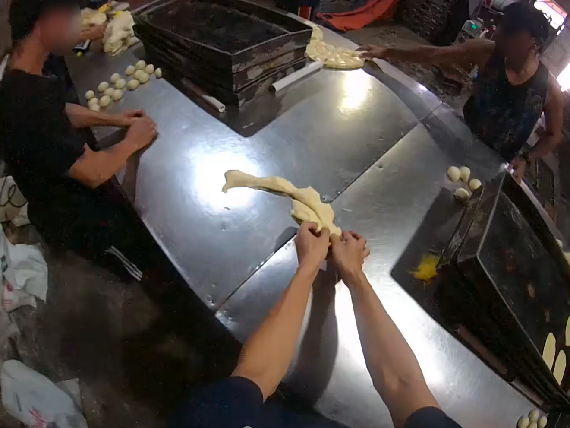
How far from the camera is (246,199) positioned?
2.231ft

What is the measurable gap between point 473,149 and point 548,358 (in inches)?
32.65

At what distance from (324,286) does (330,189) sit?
0.27 meters

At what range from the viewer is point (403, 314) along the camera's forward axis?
0.59 metres

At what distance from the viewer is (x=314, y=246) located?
0.54m

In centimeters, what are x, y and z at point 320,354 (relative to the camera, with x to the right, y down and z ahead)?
(7.5, 31.7, 53.9)

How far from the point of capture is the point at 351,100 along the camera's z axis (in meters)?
0.90

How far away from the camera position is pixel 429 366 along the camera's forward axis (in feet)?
1.74

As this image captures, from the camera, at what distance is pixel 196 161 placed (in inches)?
28.65

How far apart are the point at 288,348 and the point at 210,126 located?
0.69 meters

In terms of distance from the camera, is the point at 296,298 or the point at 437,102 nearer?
the point at 296,298

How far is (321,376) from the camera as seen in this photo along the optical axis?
517 millimetres

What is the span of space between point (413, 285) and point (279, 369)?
43.5 centimetres

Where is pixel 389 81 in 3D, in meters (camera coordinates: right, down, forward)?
(0.431, -0.582, 0.980)

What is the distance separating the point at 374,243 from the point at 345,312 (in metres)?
0.20

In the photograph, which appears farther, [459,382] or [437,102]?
[437,102]

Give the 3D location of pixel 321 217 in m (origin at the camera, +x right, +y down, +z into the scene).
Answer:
(0.090, 0.009, 0.657)

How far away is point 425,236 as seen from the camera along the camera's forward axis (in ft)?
2.20

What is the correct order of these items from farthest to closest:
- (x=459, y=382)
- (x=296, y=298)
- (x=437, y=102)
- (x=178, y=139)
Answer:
(x=437, y=102)
(x=178, y=139)
(x=459, y=382)
(x=296, y=298)

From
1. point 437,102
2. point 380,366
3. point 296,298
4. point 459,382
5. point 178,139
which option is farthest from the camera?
point 437,102

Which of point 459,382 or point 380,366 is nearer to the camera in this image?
point 380,366

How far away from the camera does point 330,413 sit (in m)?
0.47

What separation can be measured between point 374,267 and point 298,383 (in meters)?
0.34
